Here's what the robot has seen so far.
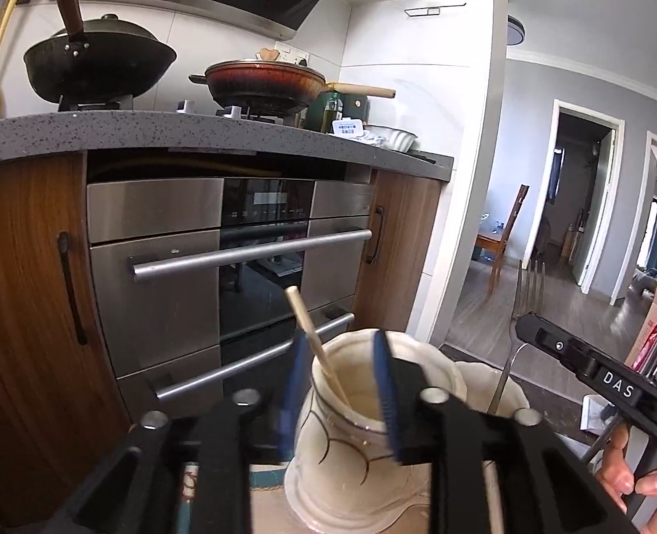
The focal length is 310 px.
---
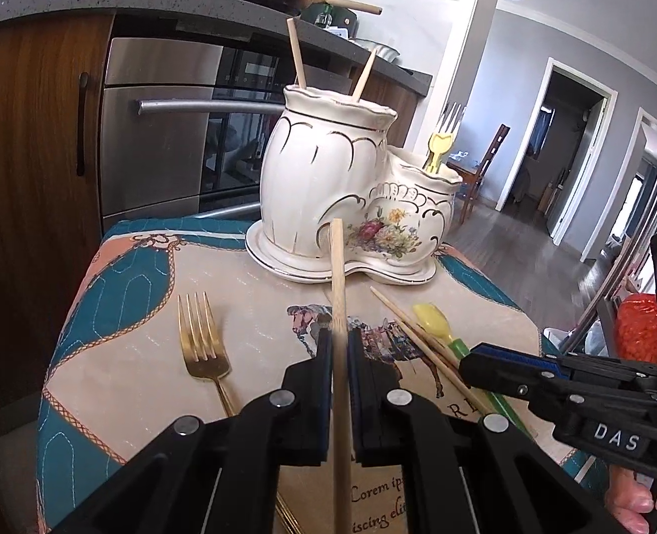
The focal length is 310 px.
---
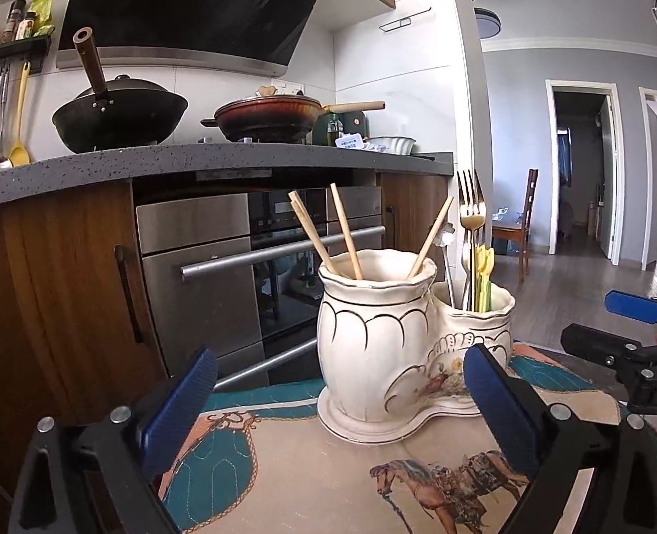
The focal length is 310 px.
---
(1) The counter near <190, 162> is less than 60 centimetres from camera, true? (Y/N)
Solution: Y
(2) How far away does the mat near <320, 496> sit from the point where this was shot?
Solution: 18.2 centimetres
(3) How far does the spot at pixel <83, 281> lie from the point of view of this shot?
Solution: 34.1 centimetres
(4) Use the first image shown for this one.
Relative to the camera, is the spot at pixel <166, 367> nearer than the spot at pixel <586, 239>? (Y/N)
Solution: Y
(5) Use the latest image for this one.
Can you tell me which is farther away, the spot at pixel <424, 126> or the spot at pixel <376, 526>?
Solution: the spot at pixel <424, 126>
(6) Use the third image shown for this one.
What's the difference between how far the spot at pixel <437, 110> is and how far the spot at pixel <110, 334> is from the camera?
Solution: 65.1 centimetres
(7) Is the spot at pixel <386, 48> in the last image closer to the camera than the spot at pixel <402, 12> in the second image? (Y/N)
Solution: N
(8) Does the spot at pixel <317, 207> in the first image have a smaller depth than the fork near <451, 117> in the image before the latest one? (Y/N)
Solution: N
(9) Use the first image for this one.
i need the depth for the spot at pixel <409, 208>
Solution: 88.6 centimetres
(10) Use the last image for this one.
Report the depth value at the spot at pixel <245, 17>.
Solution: 79.5 centimetres
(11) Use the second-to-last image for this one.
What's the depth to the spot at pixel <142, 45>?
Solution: 30.1 centimetres
